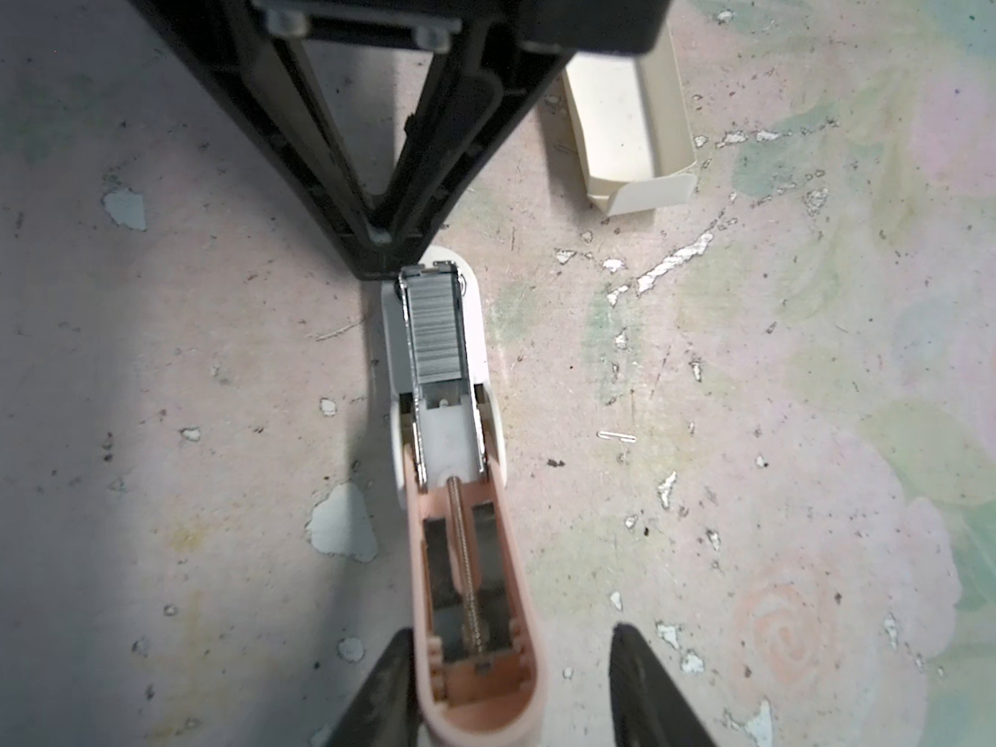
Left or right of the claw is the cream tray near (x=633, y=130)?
right
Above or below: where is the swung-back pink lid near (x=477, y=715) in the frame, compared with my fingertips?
Below.
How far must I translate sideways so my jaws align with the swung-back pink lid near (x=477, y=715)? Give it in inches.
left: 0.2
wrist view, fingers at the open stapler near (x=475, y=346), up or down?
up
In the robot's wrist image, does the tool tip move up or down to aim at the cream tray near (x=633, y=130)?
up
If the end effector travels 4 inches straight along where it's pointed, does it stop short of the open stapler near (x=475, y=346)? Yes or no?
No.
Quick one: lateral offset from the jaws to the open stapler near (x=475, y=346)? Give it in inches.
left: 0.4
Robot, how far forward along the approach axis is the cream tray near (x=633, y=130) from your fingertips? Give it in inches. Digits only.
4.4
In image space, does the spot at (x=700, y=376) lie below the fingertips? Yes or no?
No.
